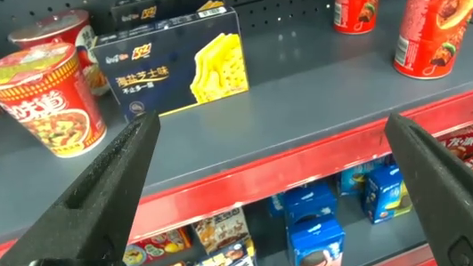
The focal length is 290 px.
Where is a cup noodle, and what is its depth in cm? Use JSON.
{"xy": [44, 99], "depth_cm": 27.7}
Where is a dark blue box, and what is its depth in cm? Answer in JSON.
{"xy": [178, 63], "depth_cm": 33.4}
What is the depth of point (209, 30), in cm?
32.4
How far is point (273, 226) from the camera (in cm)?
69.0
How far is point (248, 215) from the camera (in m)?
0.714
